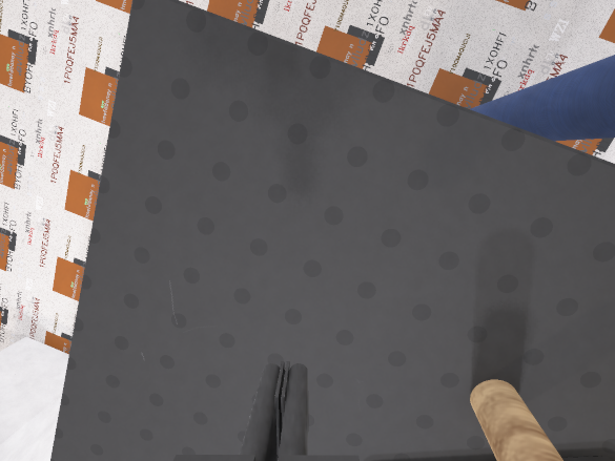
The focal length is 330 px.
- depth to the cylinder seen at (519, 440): 15 cm
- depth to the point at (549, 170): 16 cm
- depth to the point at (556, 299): 17 cm
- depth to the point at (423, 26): 82 cm
